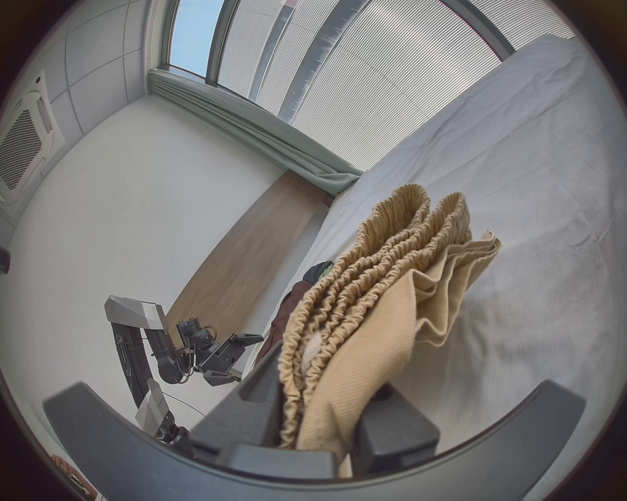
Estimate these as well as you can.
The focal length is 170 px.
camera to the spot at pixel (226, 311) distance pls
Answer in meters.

0.822 m.

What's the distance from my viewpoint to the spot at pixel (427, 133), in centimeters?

56.4 cm.

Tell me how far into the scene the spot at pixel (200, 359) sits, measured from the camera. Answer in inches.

10.6 in.

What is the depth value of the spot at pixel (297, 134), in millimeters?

1064 mm.

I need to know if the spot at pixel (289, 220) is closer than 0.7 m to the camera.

No.

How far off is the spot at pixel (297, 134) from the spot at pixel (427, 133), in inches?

33.6 in.

